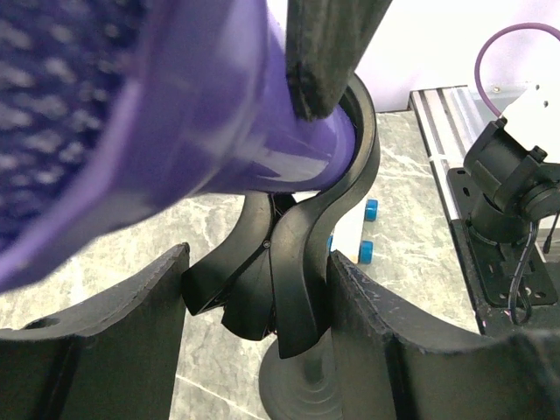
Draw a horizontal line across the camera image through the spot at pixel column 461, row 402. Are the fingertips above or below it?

above

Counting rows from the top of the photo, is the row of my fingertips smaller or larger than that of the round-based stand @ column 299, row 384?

smaller

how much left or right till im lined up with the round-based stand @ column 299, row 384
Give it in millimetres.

29 mm right

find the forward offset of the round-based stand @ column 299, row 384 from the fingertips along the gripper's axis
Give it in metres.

0.023 m

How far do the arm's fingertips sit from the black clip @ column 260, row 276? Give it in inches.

0.7 in

